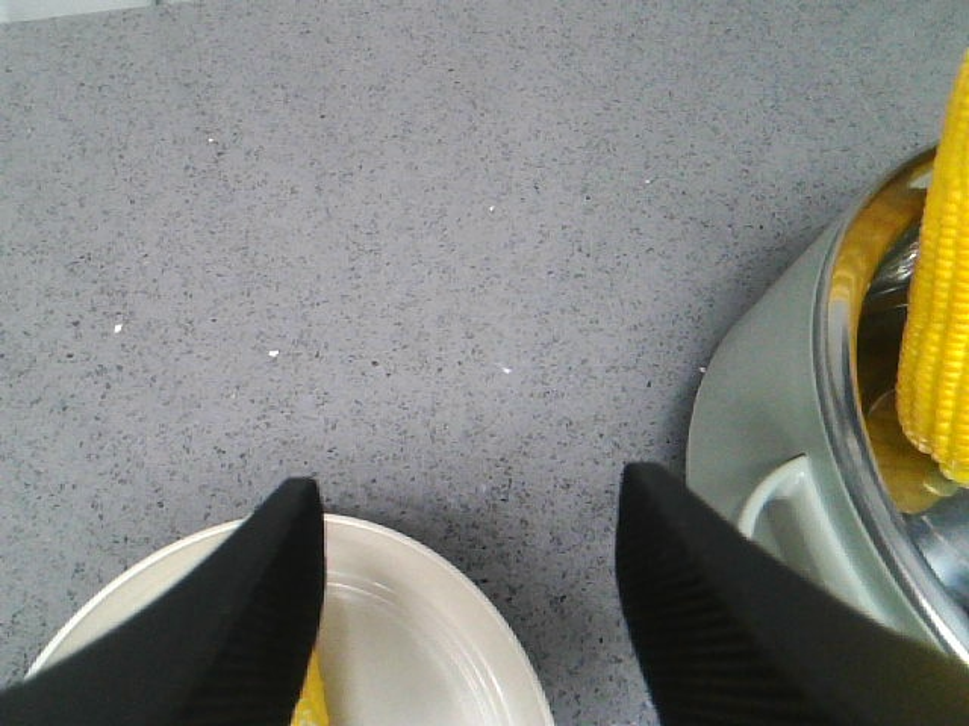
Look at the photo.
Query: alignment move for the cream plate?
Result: 0.7 inches left; 5.9 inches down
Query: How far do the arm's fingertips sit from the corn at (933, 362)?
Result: about 7.4 inches
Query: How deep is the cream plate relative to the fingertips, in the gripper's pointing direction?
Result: about 5.0 inches
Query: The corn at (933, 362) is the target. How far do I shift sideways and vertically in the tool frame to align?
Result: 5.8 inches right; 1.0 inches down
